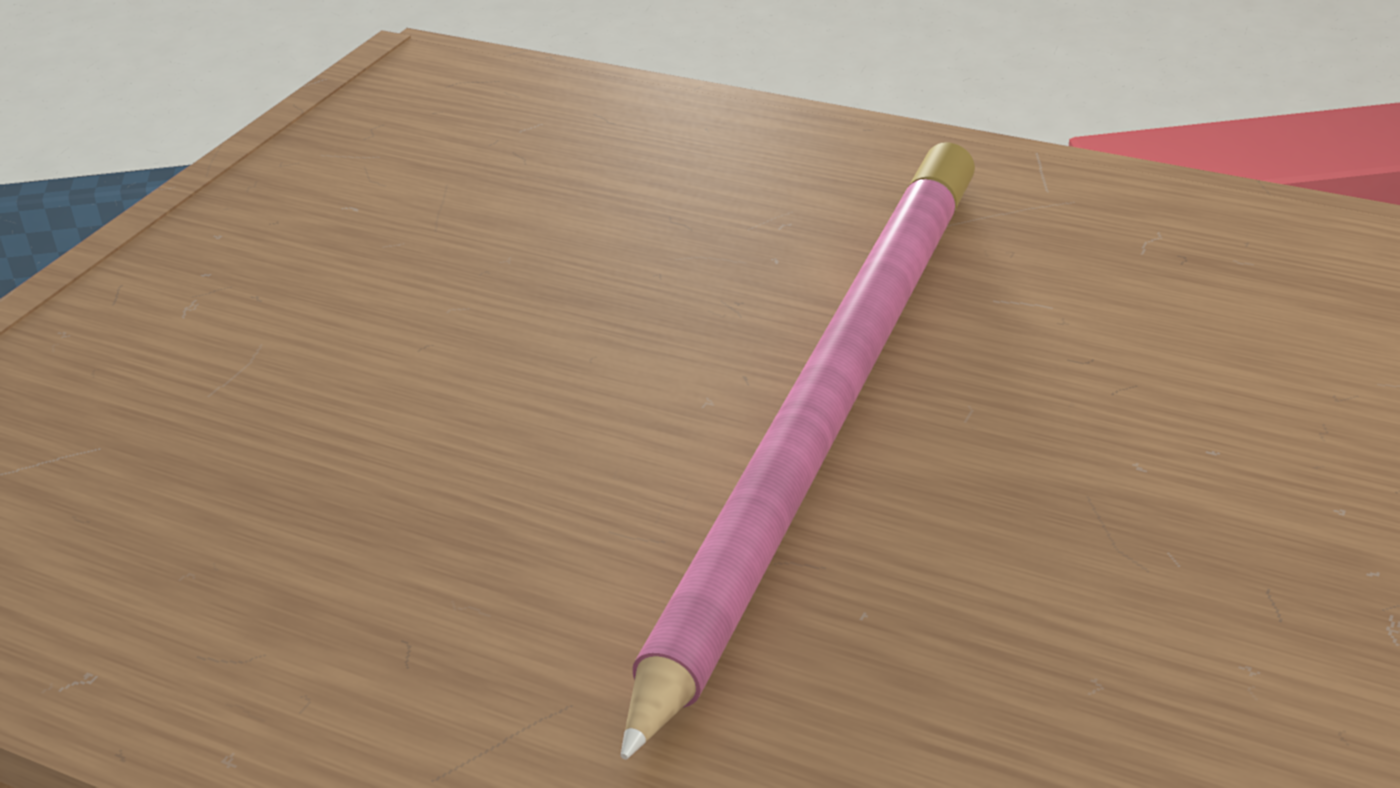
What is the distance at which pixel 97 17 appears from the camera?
3.843 m

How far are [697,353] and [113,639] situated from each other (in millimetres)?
86

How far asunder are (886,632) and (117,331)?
0.125 meters

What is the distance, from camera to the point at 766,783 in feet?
0.617

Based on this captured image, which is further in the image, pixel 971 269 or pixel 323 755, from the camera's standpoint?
pixel 971 269

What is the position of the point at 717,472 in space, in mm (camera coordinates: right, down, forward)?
(2, 10, 230)

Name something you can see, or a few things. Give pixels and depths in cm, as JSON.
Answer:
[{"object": "pen", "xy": [790, 454], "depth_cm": 22.0}]

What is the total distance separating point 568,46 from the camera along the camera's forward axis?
11.838 ft

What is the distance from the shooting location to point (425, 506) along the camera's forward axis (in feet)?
0.747

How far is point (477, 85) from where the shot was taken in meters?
0.322

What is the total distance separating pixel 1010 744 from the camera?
0.626 feet

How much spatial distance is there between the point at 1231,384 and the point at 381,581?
112 millimetres

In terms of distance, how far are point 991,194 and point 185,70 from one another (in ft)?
11.638

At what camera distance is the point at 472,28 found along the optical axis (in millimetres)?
3700

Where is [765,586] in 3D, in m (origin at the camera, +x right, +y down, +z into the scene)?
(0.008, 0.022, 0.212)

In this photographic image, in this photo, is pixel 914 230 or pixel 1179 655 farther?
pixel 914 230

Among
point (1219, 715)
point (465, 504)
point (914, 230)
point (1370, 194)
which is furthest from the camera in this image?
point (1370, 194)

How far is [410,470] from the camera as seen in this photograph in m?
0.234
